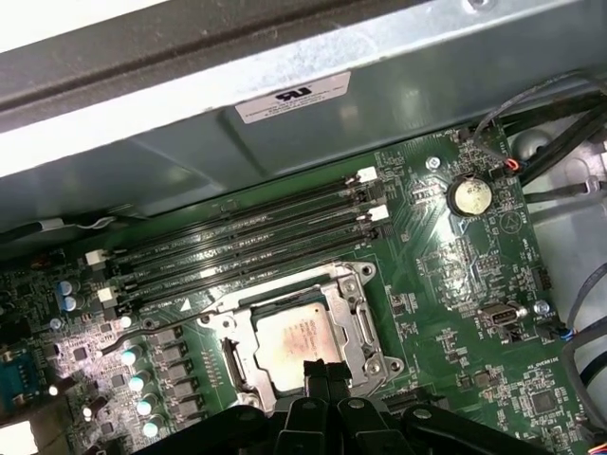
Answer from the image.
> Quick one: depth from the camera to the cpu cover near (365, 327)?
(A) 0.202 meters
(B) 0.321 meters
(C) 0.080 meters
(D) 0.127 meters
A
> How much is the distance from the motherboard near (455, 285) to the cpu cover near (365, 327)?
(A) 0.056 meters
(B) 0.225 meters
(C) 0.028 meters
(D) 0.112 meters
A
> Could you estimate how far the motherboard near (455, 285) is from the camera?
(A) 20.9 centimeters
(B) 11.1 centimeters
A
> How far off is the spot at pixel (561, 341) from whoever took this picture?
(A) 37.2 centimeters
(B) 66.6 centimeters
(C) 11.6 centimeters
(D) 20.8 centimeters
D
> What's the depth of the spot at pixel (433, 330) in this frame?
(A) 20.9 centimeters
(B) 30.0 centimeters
A
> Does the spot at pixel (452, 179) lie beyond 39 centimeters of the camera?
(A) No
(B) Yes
A
